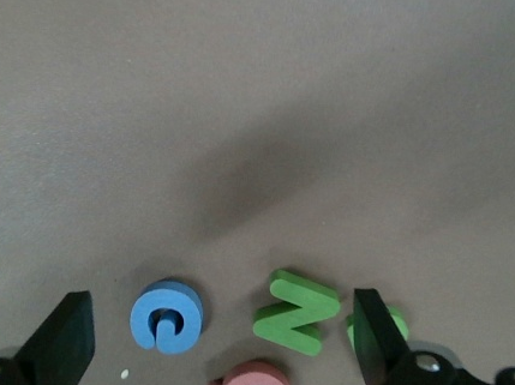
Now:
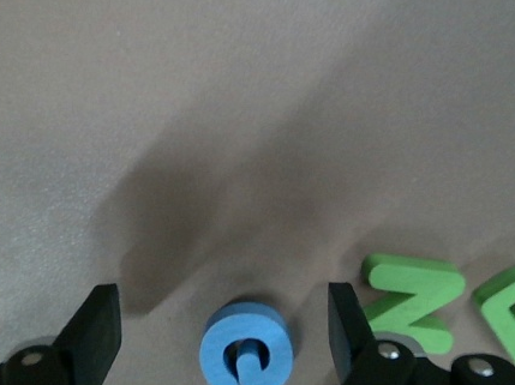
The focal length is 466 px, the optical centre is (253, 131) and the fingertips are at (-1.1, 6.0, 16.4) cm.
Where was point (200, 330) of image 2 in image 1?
[136, 294]
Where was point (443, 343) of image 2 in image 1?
[313, 347]
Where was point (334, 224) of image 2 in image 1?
[255, 241]
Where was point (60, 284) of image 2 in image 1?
[39, 234]
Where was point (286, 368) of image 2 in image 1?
[193, 338]
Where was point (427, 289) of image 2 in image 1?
[312, 306]
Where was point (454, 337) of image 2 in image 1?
[323, 345]
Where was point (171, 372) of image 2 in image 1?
[107, 320]
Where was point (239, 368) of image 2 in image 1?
[158, 329]
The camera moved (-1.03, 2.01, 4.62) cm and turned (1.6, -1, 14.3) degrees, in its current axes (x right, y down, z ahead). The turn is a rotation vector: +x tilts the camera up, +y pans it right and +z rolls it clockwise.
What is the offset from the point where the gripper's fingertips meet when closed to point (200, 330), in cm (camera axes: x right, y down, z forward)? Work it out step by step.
Match in image 1: (136, 294)
Lens distortion: small
Corrected for the turn = (136, 294) rotated by (-1.6, 1, -14.3) degrees = (189, 331)
Shift in x = 189 - 200 = -11 px
Pixels from centre = 189 - 253 = -64 px
Depth = (focal length * move right - pixels from centre * move ahead) / shift = (466 * (-1.03) - (-64) * 4.62) / (-11) = (-479.98 - (-295.68)) / (-11) = -184.3 / (-11) = 16.8 cm
Right of the camera = (x - centre x) * depth / focal length = (200 - 253) * 16.8 / 466 = -1.9 cm
Down from the camera = (y - centre y) * depth / focal length = (330 - 131) * 16.8 / 466 = 7.2 cm
From the fingertips = (right, down, depth) - fingertips = (-1.9, 7.2, 16.8) - (-1.1, 6.0, 16.4) = (-0.8, 1.2, 0.4) cm
Would closing now pinch that exact spot? maybe
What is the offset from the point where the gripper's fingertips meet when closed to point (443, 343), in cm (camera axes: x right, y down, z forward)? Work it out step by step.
Match in image 1: (313, 347)
Lens distortion: small
Corrected for the turn = (313, 347) rotated by (-1.6, 1, -14.3) degrees = (376, 341)
Shift in x = 376 - 443 = -67 px
Pixels from centre = 376 - 253 = 123 px
Depth = (focal length * move right - pixels from centre * move ahead) / shift = (466 * (-1.03) - 123 * 4.62) / (-67) = (-479.98 - 568.26) / (-67) = -1048.24 / (-67) = 15.6 cm
Right of the camera = (x - centre x) * depth / focal length = (443 - 253) * 15.6 / 466 = 6.4 cm
Down from the camera = (y - centre y) * depth / focal length = (343 - 131) * 15.6 / 466 = 7.1 cm
From the fingertips = (right, down, depth) - fingertips = (6.4, 7.1, 15.6) - (-1.1, 6.0, 16.4) = (7.5, 1.1, -0.8) cm
Would closing now pinch that exact spot? no
